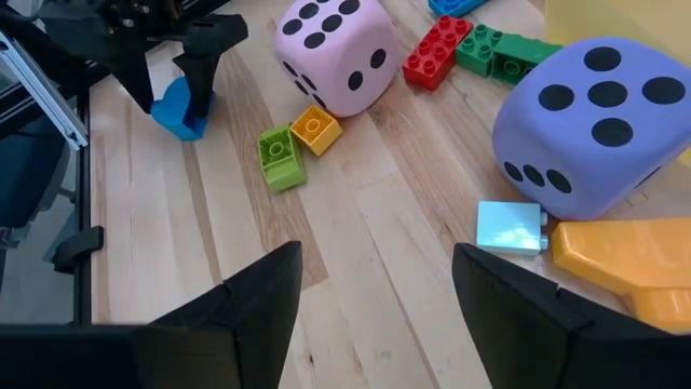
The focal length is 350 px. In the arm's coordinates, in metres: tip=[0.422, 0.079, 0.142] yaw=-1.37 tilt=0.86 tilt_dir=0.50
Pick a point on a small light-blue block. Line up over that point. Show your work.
Small light-blue block: pixel (510, 220)
Spot straight below the gripper: (434, 316)
Offset right in the image ≈ 0.057 m
Offset up in the image ≈ 0.056 m
Image right, in the arm's axes = (cos(yaw), sin(yaw)) = (cos(-1.37), sin(-1.37)) = (0.199, -0.980)
Image up, in the arm's axes = (-sin(yaw), cos(yaw)) = (0.980, 0.199)
Move = offset right × image right + offset up × image up = 0.057 × (0.199, -0.980) + 0.056 × (0.980, 0.199) = (0.066, -0.045) m
Goal = tip + move = (0.422, 0.079) + (0.066, -0.045) = (0.488, 0.034) m
Distance to move = √(0.066² + (-0.045)²) = 0.080 m
Already lined up (within 0.02 m)? 0.080 ≥ 0.02, so no
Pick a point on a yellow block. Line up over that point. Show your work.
Yellow block: pixel (629, 255)
Spot straight below the gripper: (434, 316)
Offset right in the image ≈ 0.112 m
Offset up in the image ≈ 0.024 m
Image right, in the arm's axes = (cos(yaw), sin(yaw)) = (cos(-1.37), sin(-1.37)) = (0.199, -0.980)
Image up, in the arm's axes = (-sin(yaw), cos(yaw)) = (0.980, 0.199)
Move = offset right × image right + offset up × image up = 0.112 × (0.199, -0.980) + 0.024 × (0.980, 0.199) = (0.046, -0.105) m
Goal = tip + move = (0.422, 0.079) + (0.046, -0.105) = (0.468, -0.026) m
Distance to move = √(0.046² + (-0.105)²) = 0.115 m
Already lined up (within 0.02 m)? 0.115 ≥ 0.02, so no
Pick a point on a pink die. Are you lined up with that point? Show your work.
Pink die: pixel (339, 57)
Spot straight below the gripper: (434, 316)
Offset right in the image ≈ -0.044 m
Offset up in the image ≈ 0.177 m
Image right, in the arm's axes = (cos(yaw), sin(yaw)) = (cos(-1.37), sin(-1.37)) = (0.199, -0.980)
Image up, in the arm's axes = (-sin(yaw), cos(yaw)) = (0.980, 0.199)
Move = offset right × image right + offset up × image up = -0.044 × (0.199, -0.980) + 0.177 × (0.980, 0.199) = (0.165, 0.078) m
Goal = tip + move = (0.422, 0.079) + (0.165, 0.078) = (0.587, 0.157) m
Distance to move = √(0.165² + 0.078²) = 0.183 m
Lined up (within 0.02 m)? 0.183 ≥ 0.02, so no
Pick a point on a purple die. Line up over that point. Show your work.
Purple die: pixel (594, 123)
Spot straight below the gripper: (434, 316)
Offset right in the image ≈ 0.097 m
Offset up in the image ≈ 0.080 m
Image right, in the arm's axes = (cos(yaw), sin(yaw)) = (cos(-1.37), sin(-1.37)) = (0.199, -0.980)
Image up, in the arm's axes = (-sin(yaw), cos(yaw)) = (0.980, 0.199)
Move = offset right × image right + offset up × image up = 0.097 × (0.199, -0.980) + 0.080 × (0.980, 0.199) = (0.098, -0.079) m
Goal = tip + move = (0.422, 0.079) + (0.098, -0.079) = (0.520, 0.000) m
Distance to move = √(0.098² + (-0.079)²) = 0.126 m
Already lined up (within 0.02 m)? 0.126 ≥ 0.02, so no
